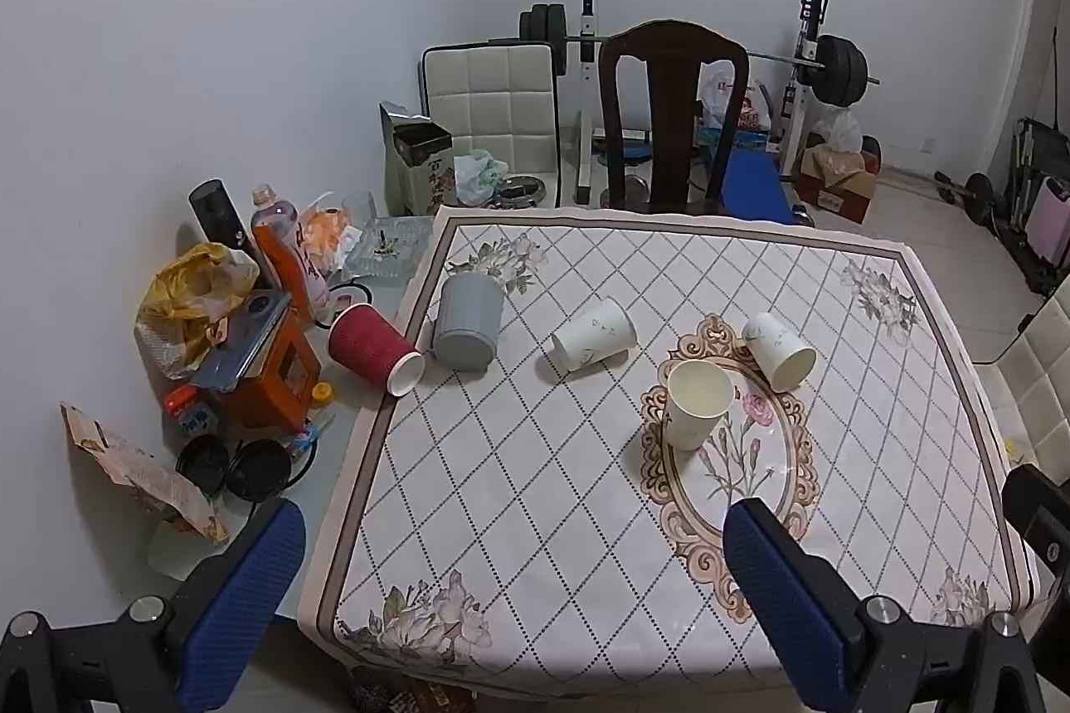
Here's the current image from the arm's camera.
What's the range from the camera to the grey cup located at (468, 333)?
0.601 metres
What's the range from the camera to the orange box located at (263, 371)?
0.535 metres
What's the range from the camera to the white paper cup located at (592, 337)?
0.606 metres
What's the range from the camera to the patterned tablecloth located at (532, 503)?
0.531 metres
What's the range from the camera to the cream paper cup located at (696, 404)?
0.501 metres
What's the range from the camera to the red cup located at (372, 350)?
0.603 metres
